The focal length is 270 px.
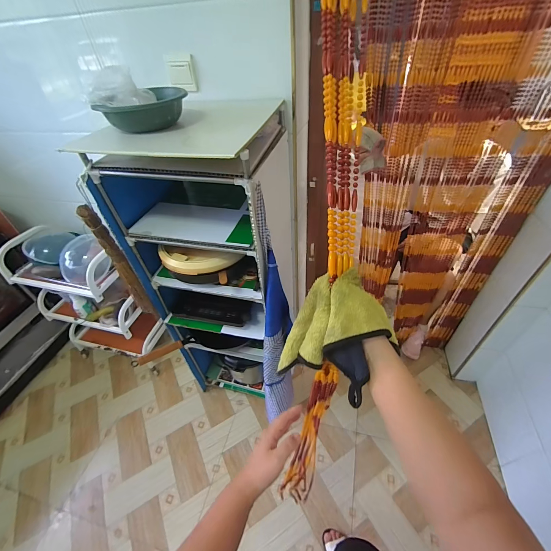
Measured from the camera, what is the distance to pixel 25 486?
1340mm

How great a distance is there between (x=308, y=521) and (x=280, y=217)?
1246 mm

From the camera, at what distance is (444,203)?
1.04m

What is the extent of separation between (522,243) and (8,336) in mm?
2835

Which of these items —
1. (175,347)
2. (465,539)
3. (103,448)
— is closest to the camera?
(465,539)

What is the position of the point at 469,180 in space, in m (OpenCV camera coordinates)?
(0.695, -0.339, 0.964)

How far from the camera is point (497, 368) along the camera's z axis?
126.7 cm

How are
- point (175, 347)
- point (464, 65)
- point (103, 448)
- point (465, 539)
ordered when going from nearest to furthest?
point (465, 539) → point (464, 65) → point (175, 347) → point (103, 448)

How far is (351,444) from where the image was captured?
4.294ft

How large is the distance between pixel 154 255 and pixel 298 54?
735 mm

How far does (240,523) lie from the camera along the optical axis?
0.37 meters

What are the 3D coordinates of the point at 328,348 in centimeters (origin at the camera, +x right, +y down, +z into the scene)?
(7.0, 9.8, 35.9)

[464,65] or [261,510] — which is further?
[261,510]

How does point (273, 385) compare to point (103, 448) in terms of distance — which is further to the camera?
point (103, 448)

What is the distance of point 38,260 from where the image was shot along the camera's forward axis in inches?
51.64

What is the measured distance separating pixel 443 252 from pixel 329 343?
1.06 meters

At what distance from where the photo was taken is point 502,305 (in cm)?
112.6

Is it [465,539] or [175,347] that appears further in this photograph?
[175,347]

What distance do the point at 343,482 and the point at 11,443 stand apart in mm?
1795

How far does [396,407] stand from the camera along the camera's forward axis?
0.35 meters

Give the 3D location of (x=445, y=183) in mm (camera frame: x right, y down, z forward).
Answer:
(621, -335, 984)

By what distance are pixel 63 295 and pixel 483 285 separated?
6.791 ft

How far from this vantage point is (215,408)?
150.0 cm
